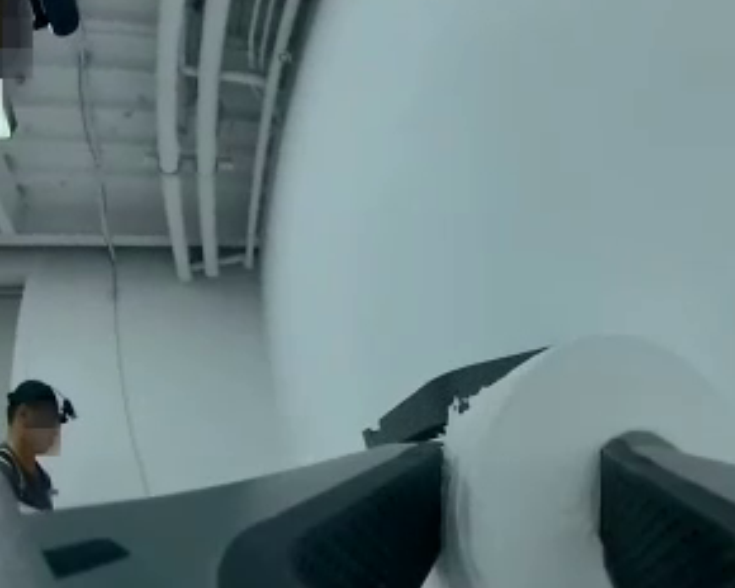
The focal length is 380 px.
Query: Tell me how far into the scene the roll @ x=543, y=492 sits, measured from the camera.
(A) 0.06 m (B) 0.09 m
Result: B
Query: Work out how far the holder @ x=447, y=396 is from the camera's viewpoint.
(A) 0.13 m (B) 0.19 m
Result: B
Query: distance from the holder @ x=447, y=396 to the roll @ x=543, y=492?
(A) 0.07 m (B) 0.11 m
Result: B
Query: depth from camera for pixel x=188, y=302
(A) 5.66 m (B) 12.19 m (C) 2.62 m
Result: C
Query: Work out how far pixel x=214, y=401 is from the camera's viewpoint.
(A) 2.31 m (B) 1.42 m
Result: A
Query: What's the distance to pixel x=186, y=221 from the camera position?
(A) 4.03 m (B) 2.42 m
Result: B
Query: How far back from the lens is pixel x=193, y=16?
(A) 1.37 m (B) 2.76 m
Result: A
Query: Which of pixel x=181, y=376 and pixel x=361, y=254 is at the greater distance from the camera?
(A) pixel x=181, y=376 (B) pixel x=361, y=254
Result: A
